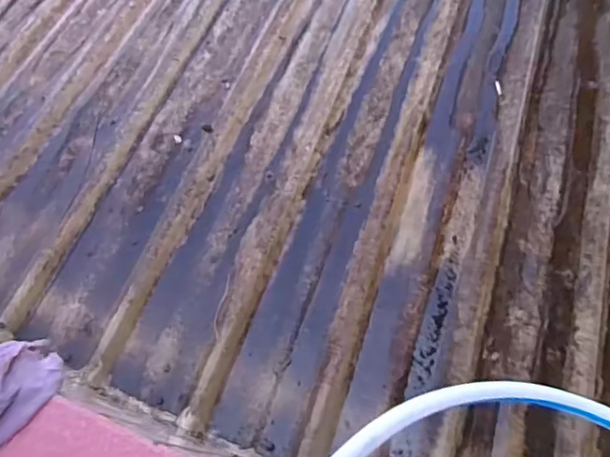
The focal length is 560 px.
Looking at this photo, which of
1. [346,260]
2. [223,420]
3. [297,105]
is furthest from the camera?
[297,105]

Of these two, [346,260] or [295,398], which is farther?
[346,260]

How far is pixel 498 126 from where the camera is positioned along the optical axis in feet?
4.23

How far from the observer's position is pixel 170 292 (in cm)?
112.4

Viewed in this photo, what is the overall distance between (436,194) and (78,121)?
844mm

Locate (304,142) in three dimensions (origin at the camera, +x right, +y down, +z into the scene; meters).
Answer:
(-0.003, -0.198, 1.267)

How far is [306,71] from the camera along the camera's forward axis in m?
1.36

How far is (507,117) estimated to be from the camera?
4.252ft

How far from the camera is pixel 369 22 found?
4.718 feet

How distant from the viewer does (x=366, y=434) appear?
1.772ft

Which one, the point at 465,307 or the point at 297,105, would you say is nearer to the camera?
the point at 465,307

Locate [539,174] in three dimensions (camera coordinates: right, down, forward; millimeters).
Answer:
(504, -121, 1240)

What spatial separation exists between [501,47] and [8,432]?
4.361 feet

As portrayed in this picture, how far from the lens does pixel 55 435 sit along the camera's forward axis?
0.51 m

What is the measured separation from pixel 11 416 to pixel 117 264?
0.65 metres

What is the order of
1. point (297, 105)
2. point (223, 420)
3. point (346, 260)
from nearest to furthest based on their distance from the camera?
1. point (223, 420)
2. point (346, 260)
3. point (297, 105)

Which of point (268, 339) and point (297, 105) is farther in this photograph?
point (297, 105)

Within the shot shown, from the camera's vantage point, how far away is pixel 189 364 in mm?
1070

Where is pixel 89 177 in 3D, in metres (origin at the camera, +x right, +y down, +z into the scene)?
(-0.484, -0.116, 1.227)

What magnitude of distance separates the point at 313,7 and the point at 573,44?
0.67 metres

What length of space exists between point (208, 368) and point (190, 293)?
0.15 m

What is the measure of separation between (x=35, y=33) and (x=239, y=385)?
1.07 metres

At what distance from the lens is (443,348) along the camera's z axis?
3.559ft
